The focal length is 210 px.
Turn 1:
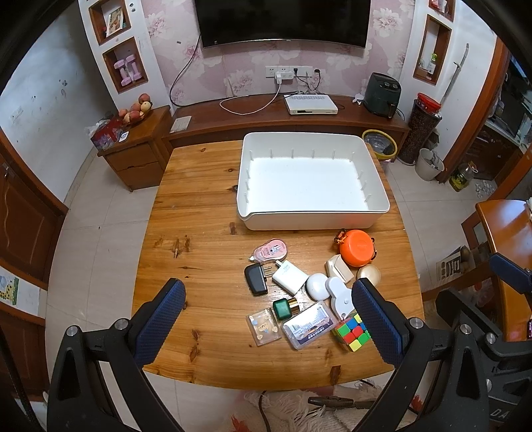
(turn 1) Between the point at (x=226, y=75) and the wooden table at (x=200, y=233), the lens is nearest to the wooden table at (x=200, y=233).
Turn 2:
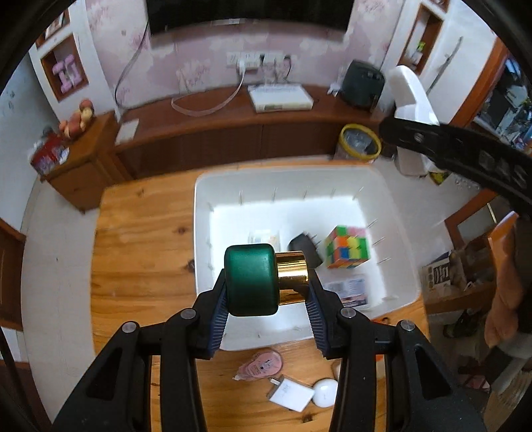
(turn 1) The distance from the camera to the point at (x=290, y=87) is 123.1cm.
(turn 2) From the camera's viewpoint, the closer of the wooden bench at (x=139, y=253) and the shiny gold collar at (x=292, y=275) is the shiny gold collar.
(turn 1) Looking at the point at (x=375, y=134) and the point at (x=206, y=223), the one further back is the point at (x=375, y=134).
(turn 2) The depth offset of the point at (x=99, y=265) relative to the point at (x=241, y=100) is -67.5cm.
